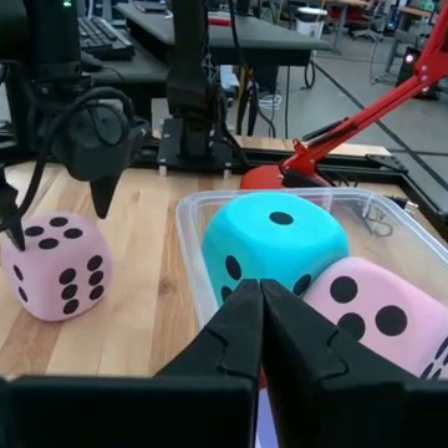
> Is this statement false or true: the cyan die @ column 274, row 238 is not to the left of the pink die @ column 59, row 273?
true
> Rotate the picture so its right edge becomes the top. Is the cyan die @ column 274, row 238 now above or below the pink die @ column 59, row 273?
above
